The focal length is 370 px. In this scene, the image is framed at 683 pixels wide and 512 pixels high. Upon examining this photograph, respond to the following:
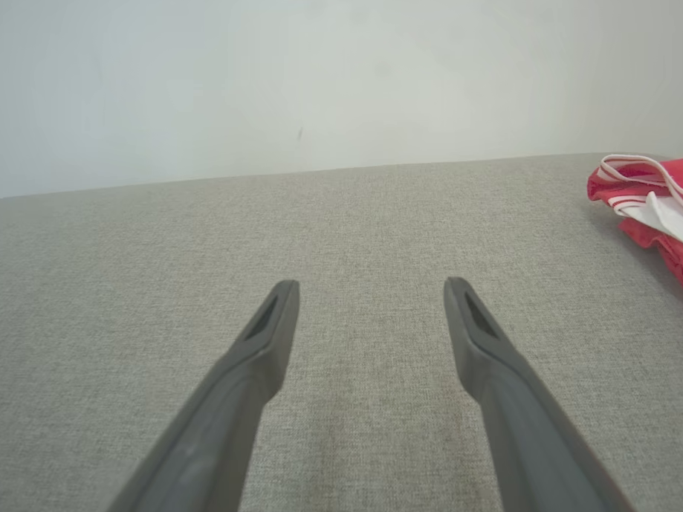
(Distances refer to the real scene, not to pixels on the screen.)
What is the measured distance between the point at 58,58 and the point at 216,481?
28.32 inches

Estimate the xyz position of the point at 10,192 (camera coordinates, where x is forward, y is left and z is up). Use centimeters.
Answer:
(69.0, 57.4, 10.9)

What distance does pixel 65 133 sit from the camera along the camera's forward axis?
63.0 cm

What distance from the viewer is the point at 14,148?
2.143ft

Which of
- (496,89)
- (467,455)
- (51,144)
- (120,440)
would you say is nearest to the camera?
(467,455)

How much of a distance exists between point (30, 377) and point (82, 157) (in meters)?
0.553

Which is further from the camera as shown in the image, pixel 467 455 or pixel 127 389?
pixel 127 389

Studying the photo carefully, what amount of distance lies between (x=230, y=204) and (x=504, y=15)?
0.431m

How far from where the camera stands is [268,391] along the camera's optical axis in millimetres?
88

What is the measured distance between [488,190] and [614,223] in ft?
0.347

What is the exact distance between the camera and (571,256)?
8.98 inches

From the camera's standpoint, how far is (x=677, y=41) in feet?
1.478

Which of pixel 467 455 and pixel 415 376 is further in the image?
pixel 415 376

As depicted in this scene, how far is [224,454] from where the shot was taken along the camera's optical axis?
6.5 cm

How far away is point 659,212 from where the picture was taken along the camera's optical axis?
0.657 feet

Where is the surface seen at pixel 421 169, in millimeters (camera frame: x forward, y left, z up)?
(395, -87, 93)

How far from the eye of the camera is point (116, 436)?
174mm

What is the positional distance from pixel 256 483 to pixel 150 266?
187mm

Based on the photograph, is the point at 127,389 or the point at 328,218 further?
the point at 328,218

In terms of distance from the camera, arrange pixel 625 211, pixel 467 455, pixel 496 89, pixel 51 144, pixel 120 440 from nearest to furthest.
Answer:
pixel 467 455 → pixel 120 440 → pixel 625 211 → pixel 496 89 → pixel 51 144

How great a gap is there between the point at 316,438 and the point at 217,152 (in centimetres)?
55.2

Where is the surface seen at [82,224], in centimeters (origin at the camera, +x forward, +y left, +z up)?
(36.2, 23.7, 2.9)

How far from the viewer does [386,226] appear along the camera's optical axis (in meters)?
0.286
